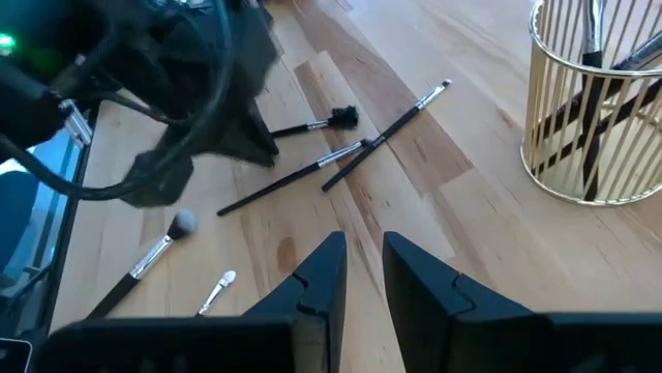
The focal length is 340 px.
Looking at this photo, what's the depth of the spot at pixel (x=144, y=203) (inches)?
7.9 inches
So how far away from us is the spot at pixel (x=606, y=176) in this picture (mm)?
180 millimeters
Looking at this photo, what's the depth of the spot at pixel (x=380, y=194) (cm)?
25.3 centimeters
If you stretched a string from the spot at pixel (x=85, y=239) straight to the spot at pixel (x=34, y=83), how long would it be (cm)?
28.6 centimeters
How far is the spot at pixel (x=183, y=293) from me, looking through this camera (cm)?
27.3 centimeters
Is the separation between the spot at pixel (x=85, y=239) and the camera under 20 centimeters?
no
